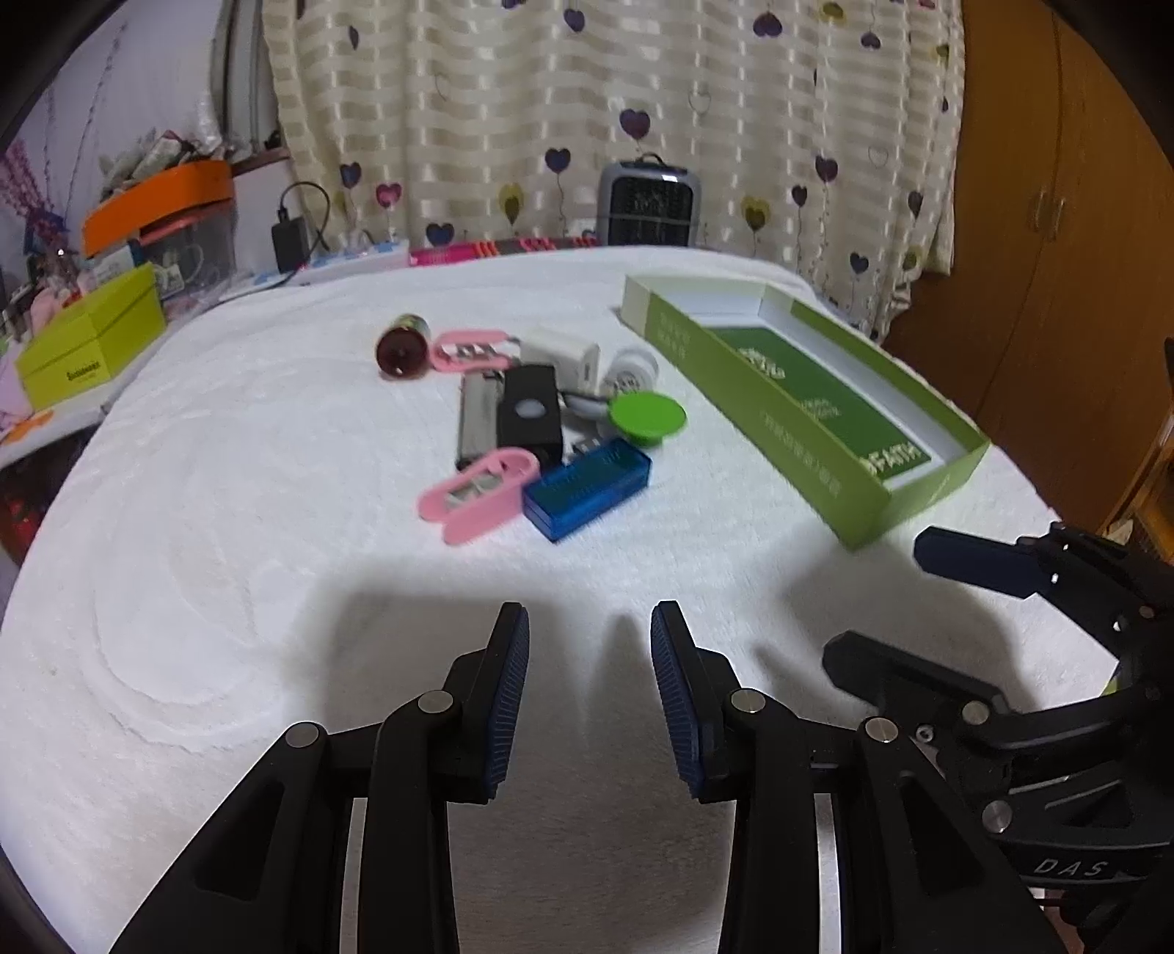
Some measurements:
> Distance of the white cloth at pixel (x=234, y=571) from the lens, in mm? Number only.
143
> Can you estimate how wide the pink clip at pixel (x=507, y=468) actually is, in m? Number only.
0.026
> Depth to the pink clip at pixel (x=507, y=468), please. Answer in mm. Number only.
181
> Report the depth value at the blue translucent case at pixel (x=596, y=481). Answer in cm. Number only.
17.6
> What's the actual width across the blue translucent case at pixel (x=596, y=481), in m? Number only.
0.024
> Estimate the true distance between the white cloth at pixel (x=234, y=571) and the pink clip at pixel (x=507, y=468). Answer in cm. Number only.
12.7
